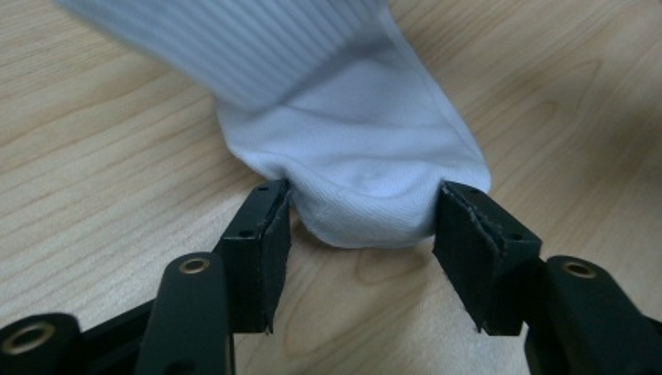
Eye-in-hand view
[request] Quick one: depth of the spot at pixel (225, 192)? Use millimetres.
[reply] Maybe 114 mm.
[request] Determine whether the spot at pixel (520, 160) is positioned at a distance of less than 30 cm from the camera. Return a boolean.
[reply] True
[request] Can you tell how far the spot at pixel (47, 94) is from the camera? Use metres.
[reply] I'd say 0.125 m.
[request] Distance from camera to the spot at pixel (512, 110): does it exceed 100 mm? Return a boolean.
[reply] True
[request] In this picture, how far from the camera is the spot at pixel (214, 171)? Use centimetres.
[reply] Around 11.8 cm.
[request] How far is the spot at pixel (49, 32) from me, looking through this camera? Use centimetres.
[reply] Approximately 13.9 cm.
